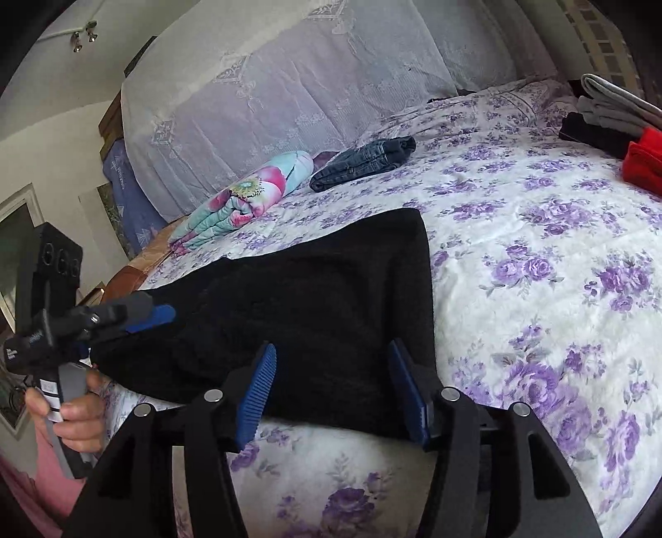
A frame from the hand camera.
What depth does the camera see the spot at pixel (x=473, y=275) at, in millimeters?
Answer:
Looks like 136 mm.
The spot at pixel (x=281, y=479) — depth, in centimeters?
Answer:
That's 7.8 cm.
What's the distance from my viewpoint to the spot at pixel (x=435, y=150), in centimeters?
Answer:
50.8 cm.
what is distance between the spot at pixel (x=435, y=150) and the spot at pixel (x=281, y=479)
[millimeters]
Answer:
It's about 638 mm.
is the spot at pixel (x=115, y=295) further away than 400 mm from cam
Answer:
yes
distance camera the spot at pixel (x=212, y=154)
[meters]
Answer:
That's 0.922 m.
